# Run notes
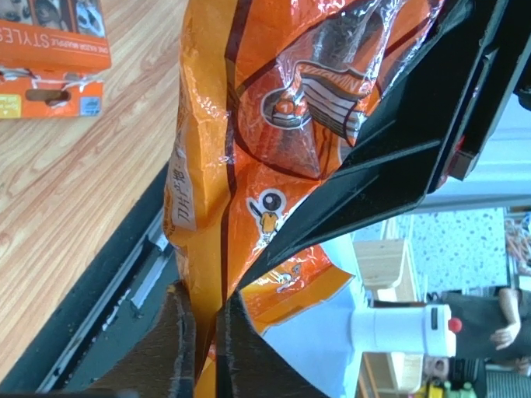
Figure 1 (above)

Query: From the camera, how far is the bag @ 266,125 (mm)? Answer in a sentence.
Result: It's 109mm away.
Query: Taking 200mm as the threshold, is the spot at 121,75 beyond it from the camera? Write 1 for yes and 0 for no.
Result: 1
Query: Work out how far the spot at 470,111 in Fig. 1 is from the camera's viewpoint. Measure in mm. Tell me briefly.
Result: Around 170mm.
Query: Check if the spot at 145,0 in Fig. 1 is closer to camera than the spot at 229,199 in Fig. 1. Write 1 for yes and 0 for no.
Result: 0
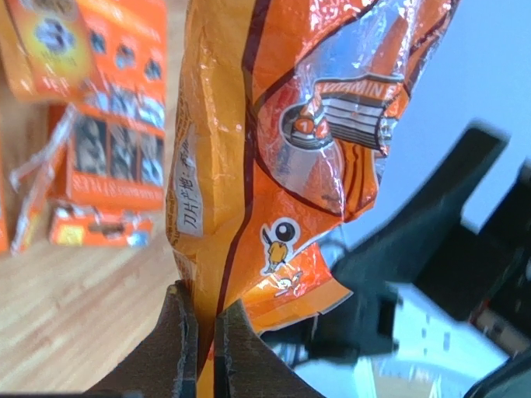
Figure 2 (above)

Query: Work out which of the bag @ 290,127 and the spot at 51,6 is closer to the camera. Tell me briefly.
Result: the bag @ 290,127
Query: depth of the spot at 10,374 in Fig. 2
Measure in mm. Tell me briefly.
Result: Roughly 294mm from the viewpoint.
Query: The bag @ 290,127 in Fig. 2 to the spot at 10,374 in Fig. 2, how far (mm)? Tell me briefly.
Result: 280mm or so.
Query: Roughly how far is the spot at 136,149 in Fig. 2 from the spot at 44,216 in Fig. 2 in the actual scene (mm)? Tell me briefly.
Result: 87mm or so.
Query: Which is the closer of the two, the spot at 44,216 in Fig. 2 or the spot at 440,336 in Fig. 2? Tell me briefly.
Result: Looks like the spot at 44,216 in Fig. 2.
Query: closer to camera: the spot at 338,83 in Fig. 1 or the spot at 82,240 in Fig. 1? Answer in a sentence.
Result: That's the spot at 338,83 in Fig. 1.
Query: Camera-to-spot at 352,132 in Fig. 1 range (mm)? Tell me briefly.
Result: Around 113mm.
